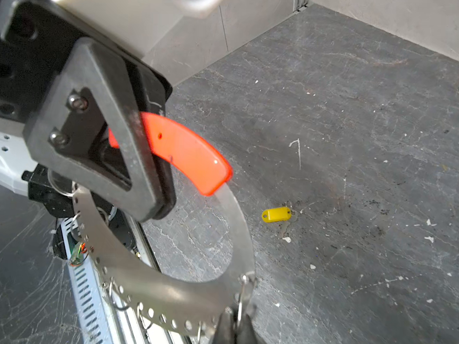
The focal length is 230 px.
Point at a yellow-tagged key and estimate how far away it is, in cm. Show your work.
Pixel: (273, 215)
Edge pixels: (262, 216), (291, 212)
Span in pixels = sqrt((291 - 262)**2 + (216 - 212)**2) = 29 px
Real span ~ 4.7 cm
Distance from the camera = focal length * real span / span in pixels = 230 * 4.7 / 29 = 37.3 cm
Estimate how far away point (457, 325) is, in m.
0.283
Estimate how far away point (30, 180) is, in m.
0.316
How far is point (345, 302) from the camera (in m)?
0.314
